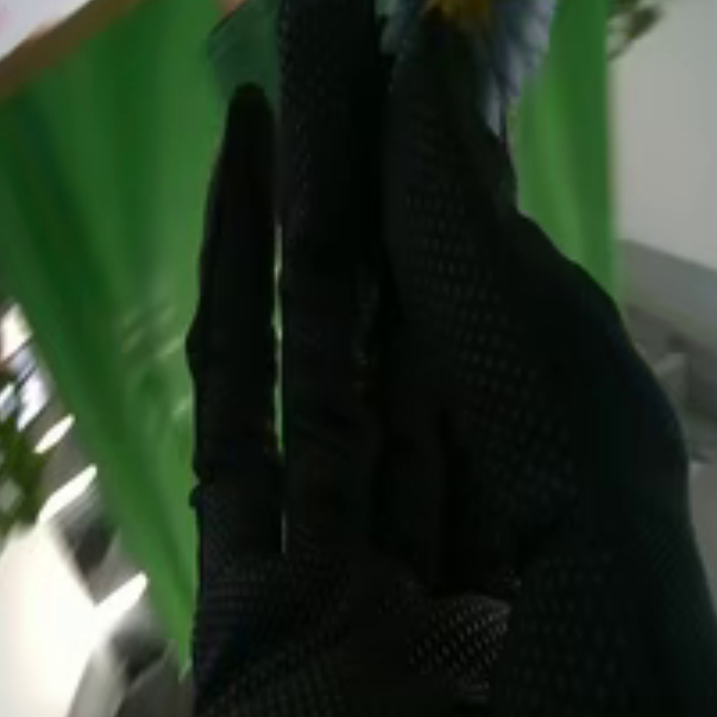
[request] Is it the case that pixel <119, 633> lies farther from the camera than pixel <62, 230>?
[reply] Yes
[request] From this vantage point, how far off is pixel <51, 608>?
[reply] About 2.52 metres
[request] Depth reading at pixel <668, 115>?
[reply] About 2.72 metres
